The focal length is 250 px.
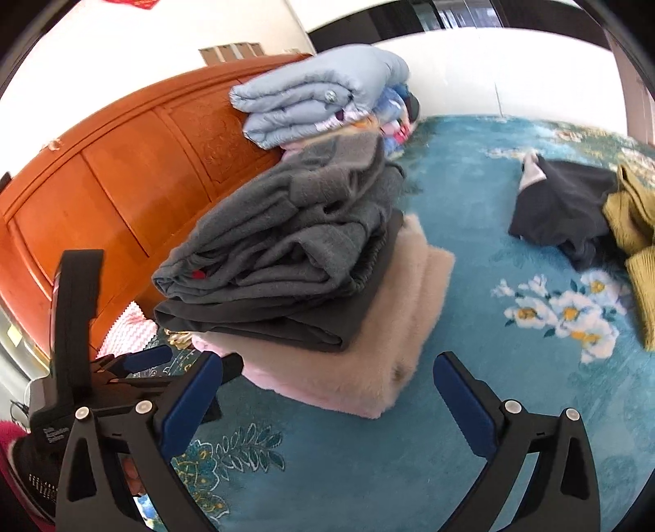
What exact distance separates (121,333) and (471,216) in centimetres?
79.1

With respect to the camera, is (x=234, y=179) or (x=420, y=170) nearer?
(x=420, y=170)

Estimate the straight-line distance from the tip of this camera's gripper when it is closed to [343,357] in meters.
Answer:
0.06

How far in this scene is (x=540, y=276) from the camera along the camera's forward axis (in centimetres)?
23.7

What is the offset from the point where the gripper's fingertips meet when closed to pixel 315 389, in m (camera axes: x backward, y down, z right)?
(-0.058, 0.050, -0.009)

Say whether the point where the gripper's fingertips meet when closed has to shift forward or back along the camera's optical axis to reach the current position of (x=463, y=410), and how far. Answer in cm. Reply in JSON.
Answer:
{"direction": "back", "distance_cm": 5.5}

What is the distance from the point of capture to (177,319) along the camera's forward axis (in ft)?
0.86

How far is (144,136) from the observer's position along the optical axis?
47.5cm

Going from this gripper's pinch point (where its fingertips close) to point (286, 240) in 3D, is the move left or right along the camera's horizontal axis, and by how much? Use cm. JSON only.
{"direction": "left", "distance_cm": 2.6}

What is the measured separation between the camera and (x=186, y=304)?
24.7 centimetres

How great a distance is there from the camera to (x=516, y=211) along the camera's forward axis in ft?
0.94

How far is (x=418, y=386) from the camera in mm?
221

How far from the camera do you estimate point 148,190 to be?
0.51 metres

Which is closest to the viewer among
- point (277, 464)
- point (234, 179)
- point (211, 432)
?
point (277, 464)

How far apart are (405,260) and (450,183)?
0.41 m

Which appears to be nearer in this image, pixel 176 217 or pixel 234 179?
pixel 176 217

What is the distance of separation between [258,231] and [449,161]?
2.069 feet

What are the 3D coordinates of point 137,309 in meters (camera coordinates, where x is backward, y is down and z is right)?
(-0.509, 0.072, -0.482)

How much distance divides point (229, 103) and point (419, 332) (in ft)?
2.95

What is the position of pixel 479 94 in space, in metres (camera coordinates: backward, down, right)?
(-0.938, -1.076, 0.883)

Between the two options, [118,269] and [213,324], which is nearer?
[213,324]

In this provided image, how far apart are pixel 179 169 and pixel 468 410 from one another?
78.0cm

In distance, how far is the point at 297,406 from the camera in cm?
25.6

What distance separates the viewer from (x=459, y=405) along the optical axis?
0.08 meters

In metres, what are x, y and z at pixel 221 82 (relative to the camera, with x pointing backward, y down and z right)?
(-0.638, -0.717, -0.379)

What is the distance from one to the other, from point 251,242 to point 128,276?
0.56 meters

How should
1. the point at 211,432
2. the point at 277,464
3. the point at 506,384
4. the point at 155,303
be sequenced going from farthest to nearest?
the point at 155,303 > the point at 211,432 > the point at 277,464 > the point at 506,384
